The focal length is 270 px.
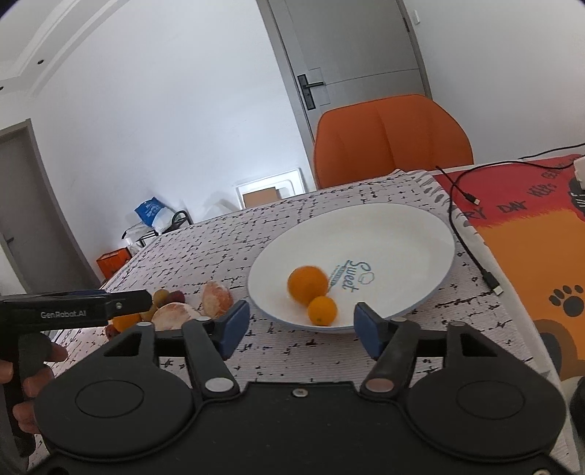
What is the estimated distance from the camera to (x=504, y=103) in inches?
27.65

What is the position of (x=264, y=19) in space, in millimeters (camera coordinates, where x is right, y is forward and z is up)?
(-228, 1271, 1384)

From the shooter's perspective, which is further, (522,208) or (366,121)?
(366,121)

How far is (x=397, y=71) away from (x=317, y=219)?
5.077 feet

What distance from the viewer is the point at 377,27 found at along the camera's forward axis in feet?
4.045

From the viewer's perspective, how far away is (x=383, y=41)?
127.5 centimetres

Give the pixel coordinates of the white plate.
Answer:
[420,234]

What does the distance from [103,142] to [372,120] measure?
2175 millimetres

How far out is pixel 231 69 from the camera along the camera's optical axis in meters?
1.462

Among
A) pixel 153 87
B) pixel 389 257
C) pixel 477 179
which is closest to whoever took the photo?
pixel 389 257

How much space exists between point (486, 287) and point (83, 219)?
10.079 feet

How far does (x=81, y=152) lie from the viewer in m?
1.780

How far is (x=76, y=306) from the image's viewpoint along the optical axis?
0.138 meters

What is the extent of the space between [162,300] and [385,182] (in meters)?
0.429

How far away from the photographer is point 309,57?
1.384m

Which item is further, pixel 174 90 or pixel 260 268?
pixel 174 90

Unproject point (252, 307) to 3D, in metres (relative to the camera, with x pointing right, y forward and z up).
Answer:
(-0.052, 0.284, -0.070)

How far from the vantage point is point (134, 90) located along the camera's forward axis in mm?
1540
